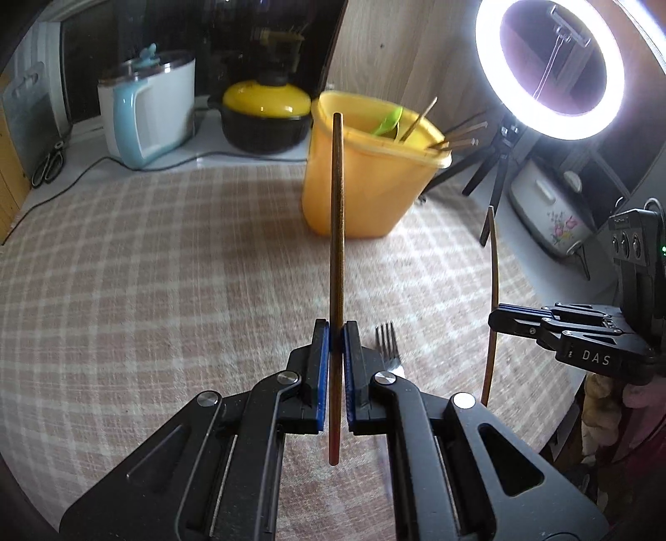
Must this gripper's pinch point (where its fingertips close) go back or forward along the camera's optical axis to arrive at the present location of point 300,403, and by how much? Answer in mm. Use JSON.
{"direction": "back", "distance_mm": 59}

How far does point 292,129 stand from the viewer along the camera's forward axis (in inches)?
13.41

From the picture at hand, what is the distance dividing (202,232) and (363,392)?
0.842 feet

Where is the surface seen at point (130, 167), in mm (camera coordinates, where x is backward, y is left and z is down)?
(-268, 300, -141)

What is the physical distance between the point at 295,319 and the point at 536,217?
0.585 metres

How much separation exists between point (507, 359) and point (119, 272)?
48.6 centimetres

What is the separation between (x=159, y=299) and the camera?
20.6 centimetres

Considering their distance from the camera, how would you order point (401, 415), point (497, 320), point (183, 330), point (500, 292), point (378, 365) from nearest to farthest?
point (401, 415), point (378, 365), point (497, 320), point (183, 330), point (500, 292)

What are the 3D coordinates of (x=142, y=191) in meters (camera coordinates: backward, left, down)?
(-0.269, 0.262, -0.098)

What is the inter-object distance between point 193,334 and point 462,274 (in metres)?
0.344

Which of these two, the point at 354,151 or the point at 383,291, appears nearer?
the point at 354,151

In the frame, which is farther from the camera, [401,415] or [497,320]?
[497,320]

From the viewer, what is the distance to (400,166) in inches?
8.59

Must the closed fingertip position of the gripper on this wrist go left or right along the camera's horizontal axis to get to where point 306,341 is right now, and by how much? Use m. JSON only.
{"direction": "left", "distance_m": 0.025}

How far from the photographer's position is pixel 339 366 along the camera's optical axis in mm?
118

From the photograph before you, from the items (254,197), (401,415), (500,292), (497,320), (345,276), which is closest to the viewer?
(401,415)

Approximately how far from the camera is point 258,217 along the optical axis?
0.972 ft

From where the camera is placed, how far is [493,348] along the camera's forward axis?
174 millimetres

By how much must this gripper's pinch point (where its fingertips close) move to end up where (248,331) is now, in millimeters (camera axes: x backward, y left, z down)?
(-88, 78, 27)

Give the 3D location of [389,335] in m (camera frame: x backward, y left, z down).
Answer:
(-0.246, -0.056, 0.072)

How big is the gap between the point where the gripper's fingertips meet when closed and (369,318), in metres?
0.137

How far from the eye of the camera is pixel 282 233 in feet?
0.960

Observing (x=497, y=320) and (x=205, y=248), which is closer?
(x=497, y=320)

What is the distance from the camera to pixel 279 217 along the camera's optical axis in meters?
0.305

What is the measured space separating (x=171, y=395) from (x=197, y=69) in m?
0.572

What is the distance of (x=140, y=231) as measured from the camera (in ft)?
0.778

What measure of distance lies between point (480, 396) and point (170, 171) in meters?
0.508
